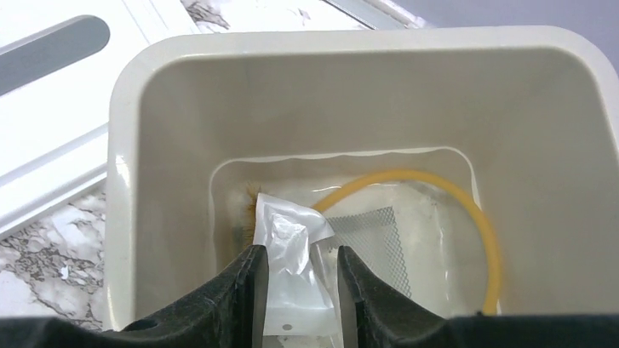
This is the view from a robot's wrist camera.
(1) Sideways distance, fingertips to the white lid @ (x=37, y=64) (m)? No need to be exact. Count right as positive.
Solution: -0.21
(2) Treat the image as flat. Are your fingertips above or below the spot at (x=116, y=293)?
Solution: above
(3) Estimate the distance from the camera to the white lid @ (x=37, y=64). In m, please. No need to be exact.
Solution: 0.28
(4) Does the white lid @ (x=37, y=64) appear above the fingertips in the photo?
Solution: yes
